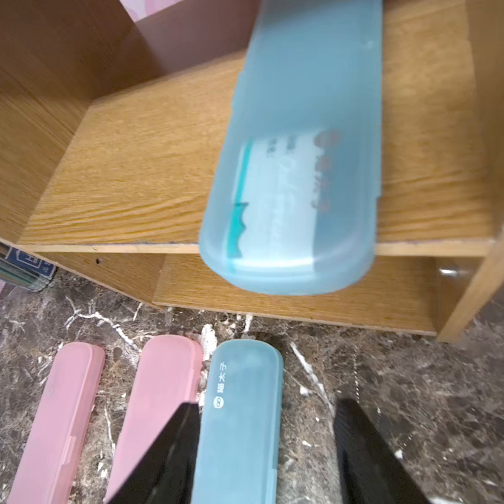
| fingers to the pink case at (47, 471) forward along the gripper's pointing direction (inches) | 5 |
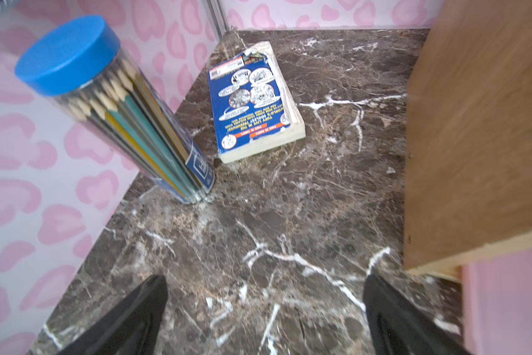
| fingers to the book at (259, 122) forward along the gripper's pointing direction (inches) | 10 |
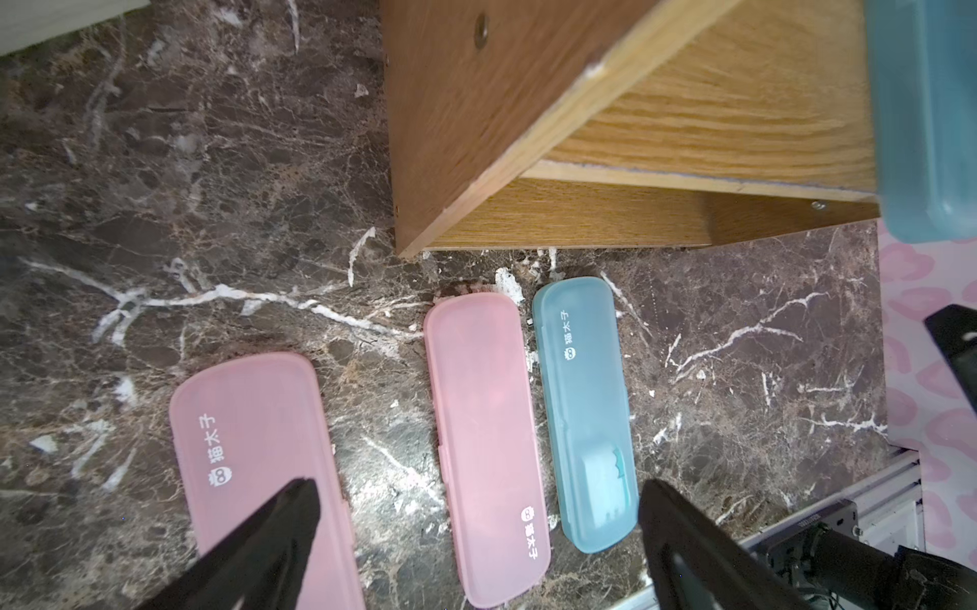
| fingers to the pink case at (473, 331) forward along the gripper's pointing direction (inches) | 6 |
